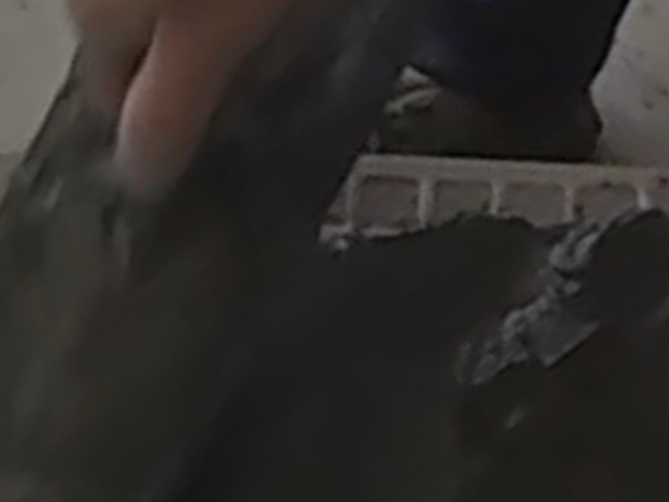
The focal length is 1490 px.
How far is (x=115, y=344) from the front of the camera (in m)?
0.51

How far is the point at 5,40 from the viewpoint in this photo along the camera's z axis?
805 millimetres

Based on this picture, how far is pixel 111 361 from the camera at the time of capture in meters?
0.51

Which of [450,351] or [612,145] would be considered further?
[612,145]

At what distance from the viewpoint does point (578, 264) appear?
0.57 m

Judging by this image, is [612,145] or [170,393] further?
[612,145]

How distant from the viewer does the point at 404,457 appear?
1.772 ft

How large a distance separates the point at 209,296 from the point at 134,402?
4.5 cm

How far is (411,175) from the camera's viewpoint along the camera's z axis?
0.59 metres

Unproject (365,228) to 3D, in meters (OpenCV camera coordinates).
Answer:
(0.012, -0.009, 0.584)

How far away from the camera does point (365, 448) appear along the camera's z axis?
21.16 inches

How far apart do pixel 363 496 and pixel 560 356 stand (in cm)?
8.8

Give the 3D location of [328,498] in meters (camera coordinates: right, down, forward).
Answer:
(-0.002, 0.087, 0.533)

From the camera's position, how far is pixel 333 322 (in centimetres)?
55.4

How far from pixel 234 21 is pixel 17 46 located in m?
0.39

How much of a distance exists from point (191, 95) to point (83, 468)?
0.14 metres

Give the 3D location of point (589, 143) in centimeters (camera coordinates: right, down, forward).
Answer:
(13.1, -5.6, 78.7)

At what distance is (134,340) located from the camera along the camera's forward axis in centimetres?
51.4

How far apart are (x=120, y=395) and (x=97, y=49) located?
0.12 metres

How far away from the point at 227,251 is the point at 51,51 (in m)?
0.32
